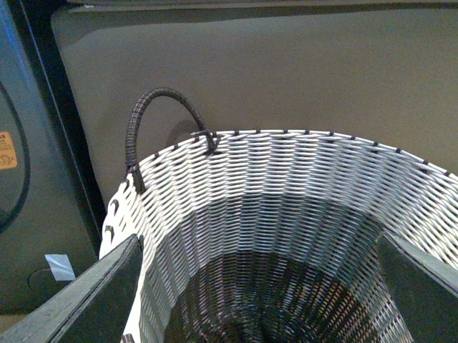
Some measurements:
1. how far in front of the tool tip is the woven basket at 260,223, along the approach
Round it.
0.26 m ahead.
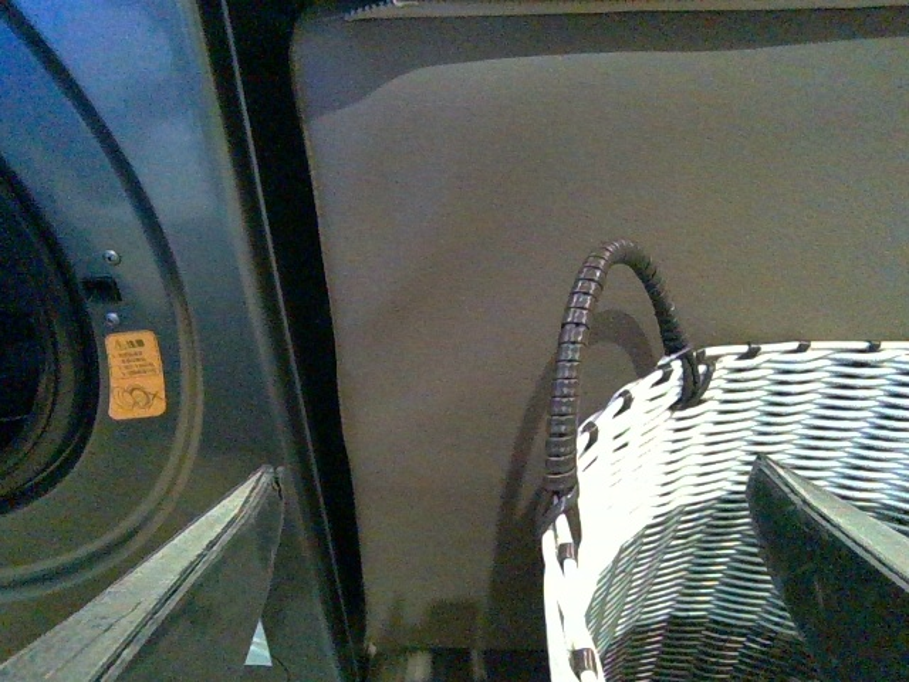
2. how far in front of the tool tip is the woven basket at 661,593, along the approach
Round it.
0.19 m ahead.
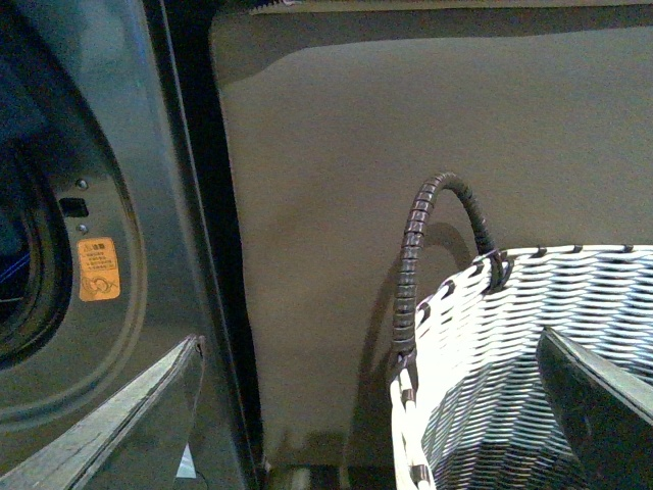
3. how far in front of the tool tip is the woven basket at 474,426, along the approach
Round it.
0.19 m ahead.
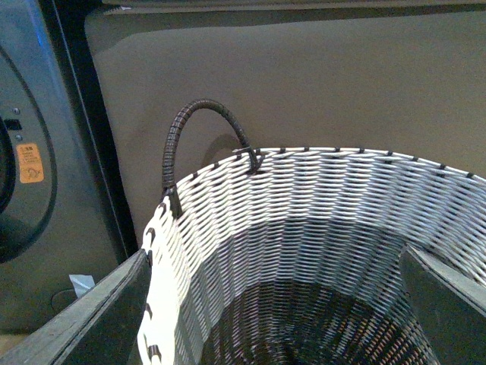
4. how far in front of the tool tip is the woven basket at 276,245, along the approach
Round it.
0.24 m ahead.
